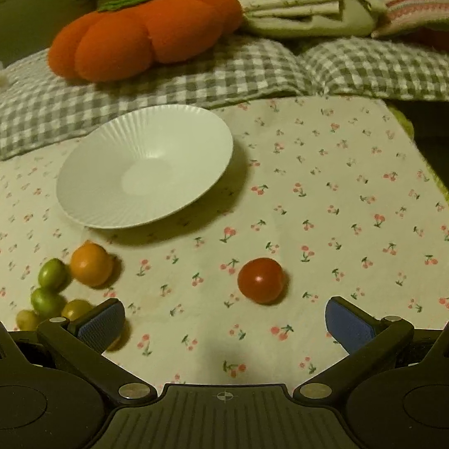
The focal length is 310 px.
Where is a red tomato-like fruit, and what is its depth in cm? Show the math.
Position in the image: (261, 279)
Opposite edges: (237, 280), (284, 280)
Size in the image = 284 - 237 = 47 px
Physical size: about 3.7 cm
Depth = focal length * physical size / size in the image = 310 * 3.7 / 47 = 24.4 cm
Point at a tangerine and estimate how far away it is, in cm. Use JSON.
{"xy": [91, 265], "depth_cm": 25.9}
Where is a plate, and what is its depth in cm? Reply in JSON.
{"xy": [155, 159], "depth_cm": 37.6}
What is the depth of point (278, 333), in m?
0.23
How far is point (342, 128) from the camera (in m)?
0.37
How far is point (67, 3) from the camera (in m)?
0.67
